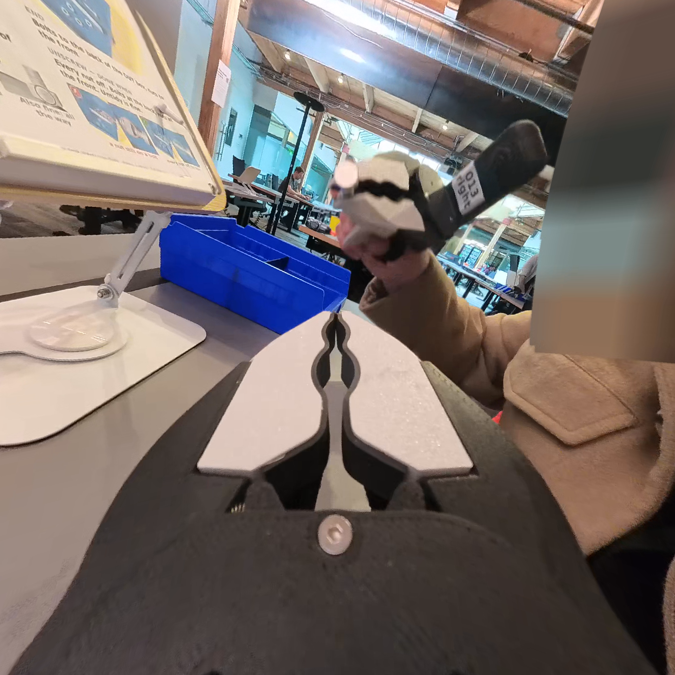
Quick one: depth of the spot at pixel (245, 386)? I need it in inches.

3.3

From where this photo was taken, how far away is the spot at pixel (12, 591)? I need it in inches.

5.3

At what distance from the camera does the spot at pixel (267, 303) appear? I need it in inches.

17.2

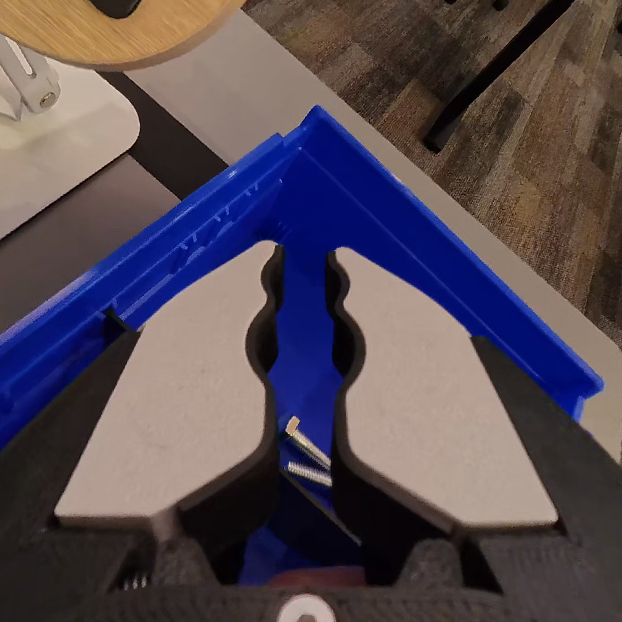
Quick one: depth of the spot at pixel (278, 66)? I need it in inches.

15.8

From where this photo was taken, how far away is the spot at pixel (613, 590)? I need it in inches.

2.4

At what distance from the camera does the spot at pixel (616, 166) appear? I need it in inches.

92.6

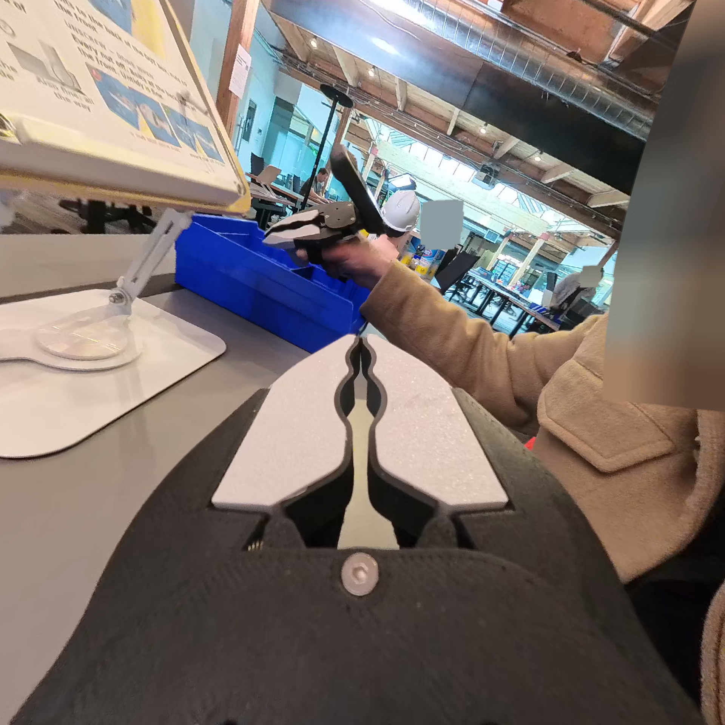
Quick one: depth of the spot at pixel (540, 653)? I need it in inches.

1.6

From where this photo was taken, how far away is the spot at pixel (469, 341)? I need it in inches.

19.1

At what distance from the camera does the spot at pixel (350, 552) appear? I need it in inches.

2.0

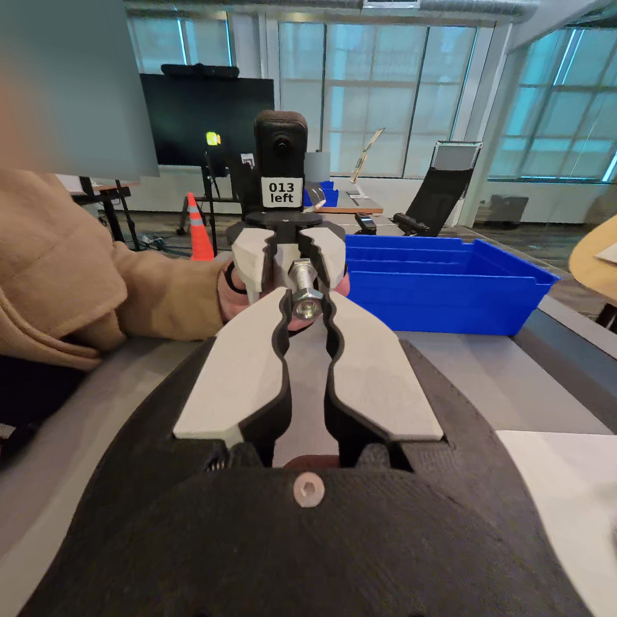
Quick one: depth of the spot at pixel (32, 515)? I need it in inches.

7.4

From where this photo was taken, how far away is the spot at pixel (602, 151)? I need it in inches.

173.6

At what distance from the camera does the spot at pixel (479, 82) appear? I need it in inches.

160.2

